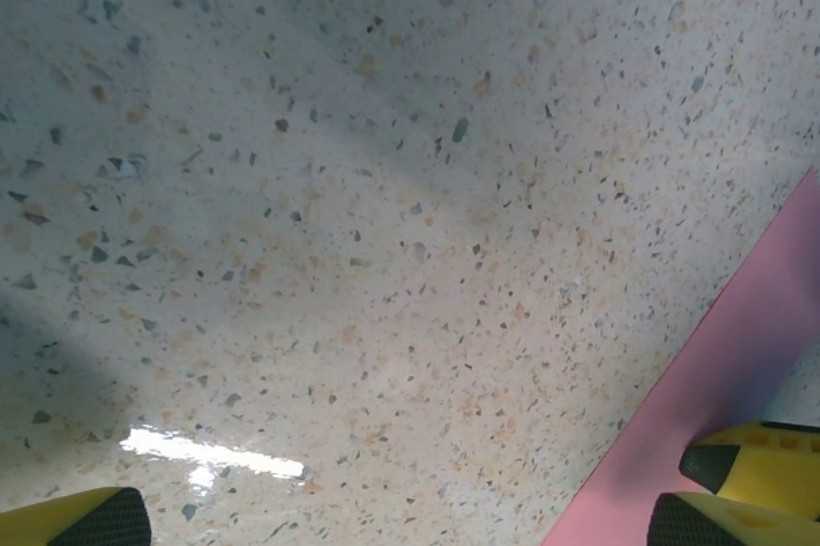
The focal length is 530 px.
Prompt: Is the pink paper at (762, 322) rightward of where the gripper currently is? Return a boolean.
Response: True

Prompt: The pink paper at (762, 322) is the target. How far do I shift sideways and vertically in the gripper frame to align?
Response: Right by 16.1 cm, down by 3.2 cm.

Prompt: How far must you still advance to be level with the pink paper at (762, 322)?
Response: 14.0 cm.

